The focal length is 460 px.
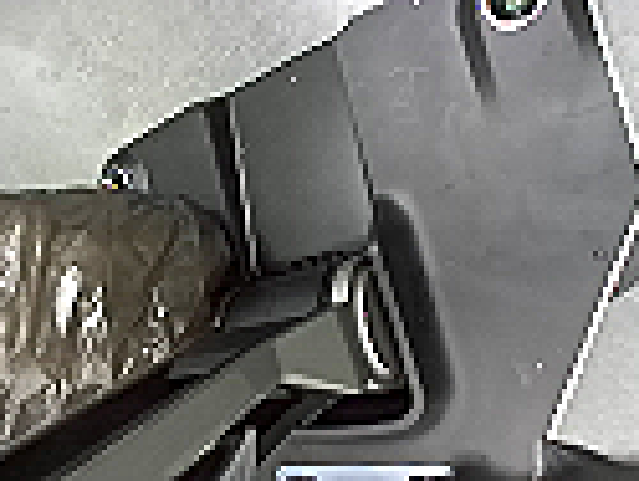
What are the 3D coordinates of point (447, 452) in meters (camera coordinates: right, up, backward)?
(0.123, -0.205, -0.441)

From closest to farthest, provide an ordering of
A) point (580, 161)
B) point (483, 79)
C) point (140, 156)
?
point (580, 161) → point (483, 79) → point (140, 156)

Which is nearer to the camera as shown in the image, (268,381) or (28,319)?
(268,381)

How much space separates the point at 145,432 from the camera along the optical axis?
21.0 centimetres

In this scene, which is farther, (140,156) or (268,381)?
(140,156)

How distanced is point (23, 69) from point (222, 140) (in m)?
0.858

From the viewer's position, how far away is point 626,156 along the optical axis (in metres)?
0.356

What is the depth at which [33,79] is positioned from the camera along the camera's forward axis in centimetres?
113.2

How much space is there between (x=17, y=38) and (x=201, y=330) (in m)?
1.064

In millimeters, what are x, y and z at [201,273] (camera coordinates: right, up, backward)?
(-122, -35, -485)

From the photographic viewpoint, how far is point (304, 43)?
781mm

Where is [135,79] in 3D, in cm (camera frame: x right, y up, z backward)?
(-38.2, 33.6, -97.4)

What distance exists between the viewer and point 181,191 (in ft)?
2.003

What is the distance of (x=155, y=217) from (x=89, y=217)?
0.209 ft

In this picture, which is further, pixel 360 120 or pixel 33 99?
pixel 33 99

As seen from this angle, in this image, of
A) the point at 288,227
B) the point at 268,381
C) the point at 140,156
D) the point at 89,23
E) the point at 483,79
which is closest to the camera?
the point at 268,381

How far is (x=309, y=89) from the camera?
553 millimetres

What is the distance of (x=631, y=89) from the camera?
1.907 feet

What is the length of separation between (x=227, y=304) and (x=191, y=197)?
19.3 centimetres

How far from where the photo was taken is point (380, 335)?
408mm

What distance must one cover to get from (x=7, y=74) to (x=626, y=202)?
1.362 metres

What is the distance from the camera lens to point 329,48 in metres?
0.536

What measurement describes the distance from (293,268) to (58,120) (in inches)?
34.20
